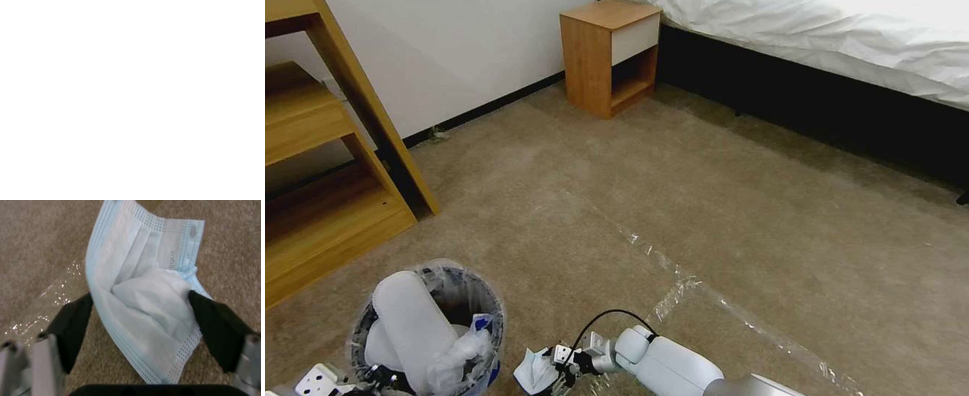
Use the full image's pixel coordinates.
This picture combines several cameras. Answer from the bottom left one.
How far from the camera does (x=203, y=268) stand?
147 millimetres

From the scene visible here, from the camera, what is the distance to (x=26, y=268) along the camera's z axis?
0.577 feet

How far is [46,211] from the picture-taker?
0.740 ft

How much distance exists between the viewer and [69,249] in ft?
0.599

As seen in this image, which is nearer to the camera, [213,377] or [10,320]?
[213,377]

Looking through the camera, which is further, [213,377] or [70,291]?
[70,291]

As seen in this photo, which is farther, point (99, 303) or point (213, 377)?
point (99, 303)

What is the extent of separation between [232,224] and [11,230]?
12.86 inches

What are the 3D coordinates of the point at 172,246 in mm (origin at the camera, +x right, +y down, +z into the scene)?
(45, -42, 145)

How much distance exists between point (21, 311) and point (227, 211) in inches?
10.77

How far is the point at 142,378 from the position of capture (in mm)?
115

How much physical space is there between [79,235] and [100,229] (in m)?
0.068

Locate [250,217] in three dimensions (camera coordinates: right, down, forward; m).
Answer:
(0.152, -0.077, 0.170)

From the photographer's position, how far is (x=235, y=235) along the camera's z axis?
16.1 cm

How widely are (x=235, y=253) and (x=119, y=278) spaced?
5.21 inches

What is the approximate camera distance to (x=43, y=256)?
18.2cm

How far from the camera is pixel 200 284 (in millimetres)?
140

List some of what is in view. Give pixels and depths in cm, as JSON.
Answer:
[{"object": "mask", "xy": [141, 267], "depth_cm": 14.7}]
